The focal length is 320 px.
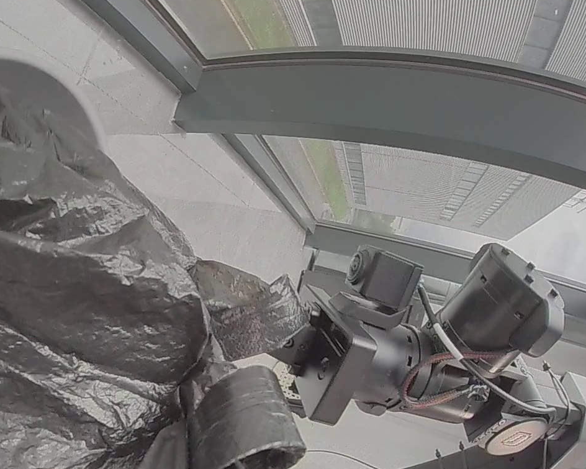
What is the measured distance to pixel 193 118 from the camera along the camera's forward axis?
67.4cm

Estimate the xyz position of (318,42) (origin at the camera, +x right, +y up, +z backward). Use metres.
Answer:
(0.070, 0.380, -0.613)

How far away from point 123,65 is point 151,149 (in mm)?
189

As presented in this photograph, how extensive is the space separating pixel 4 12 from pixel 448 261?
193.1cm

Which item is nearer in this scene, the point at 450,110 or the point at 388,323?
the point at 388,323

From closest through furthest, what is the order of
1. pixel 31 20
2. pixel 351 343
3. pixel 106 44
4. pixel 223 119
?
pixel 351 343, pixel 31 20, pixel 106 44, pixel 223 119

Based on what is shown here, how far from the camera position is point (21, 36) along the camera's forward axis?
31.5cm

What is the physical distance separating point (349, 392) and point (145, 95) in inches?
25.55

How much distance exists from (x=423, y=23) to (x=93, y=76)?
576mm

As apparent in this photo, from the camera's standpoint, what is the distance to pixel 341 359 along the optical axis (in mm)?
162

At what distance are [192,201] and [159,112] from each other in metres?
0.265

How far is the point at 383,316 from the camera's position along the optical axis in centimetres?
19.9

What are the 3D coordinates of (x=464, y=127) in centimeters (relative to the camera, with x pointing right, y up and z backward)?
(30.8, 18.6, -55.6)

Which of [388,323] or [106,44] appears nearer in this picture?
[388,323]

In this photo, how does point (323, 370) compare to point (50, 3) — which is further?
point (50, 3)

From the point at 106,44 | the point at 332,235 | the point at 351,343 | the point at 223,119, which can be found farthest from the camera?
the point at 332,235

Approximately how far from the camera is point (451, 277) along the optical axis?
170.9cm

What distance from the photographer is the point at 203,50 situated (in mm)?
663

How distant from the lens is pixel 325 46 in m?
0.620

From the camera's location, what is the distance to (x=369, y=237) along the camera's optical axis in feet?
6.211

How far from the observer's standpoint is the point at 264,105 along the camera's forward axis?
0.647 m

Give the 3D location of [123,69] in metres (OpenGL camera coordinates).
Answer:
(-0.300, 0.325, -0.517)

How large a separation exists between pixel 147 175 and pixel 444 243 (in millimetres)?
1552
